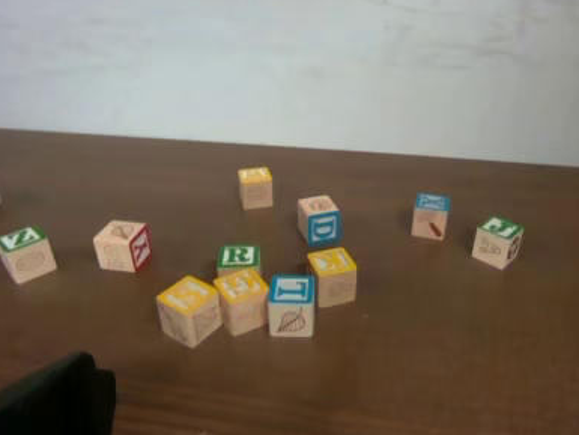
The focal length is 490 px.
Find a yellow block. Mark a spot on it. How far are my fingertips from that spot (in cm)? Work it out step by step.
Where the fingertips would meet: at (339, 382), depth ≈ 9.5 cm
Yellow block: at (188, 294), depth ≈ 33.2 cm
Ahead = object depth − fingertip depth = 33.2 − 9.5 = 23.7 cm
Right of the fingertips ≈ -10.3 cm
Down from the fingertips ≈ 2.7 cm
Straight-line distance = √(ahead² + right² + down²) = √(23.7² + (-10.3)² + 2.7²) = 26.0 cm
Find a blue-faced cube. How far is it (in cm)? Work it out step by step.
Pixel: (292, 286)
Edges: (291, 276), (291, 336)
Span in the image = 336 − 276 = 60 px
Physical span ≈ 4.2 cm
Distance = focal length × physical span ÷ span in the image = 490 × 4.2 ÷ 60 = 34.3 cm
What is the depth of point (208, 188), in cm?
53.8
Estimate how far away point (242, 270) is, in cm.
35.4
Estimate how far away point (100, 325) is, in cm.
34.7
